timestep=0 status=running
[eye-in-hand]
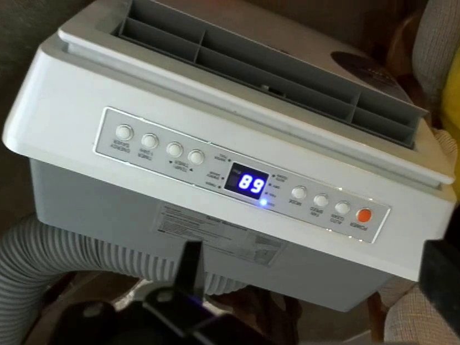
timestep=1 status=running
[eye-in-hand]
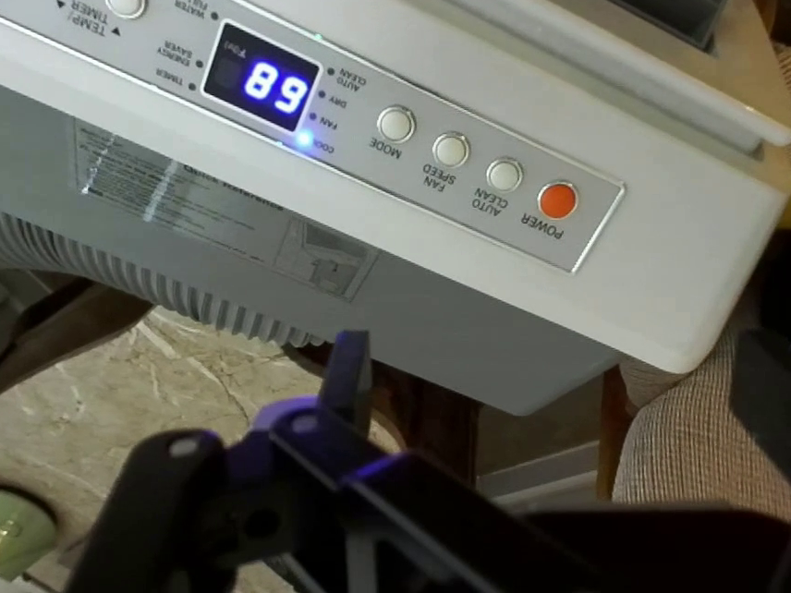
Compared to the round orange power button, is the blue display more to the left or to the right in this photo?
left
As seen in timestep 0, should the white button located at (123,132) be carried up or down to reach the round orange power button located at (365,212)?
down
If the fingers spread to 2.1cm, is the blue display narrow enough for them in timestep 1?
no
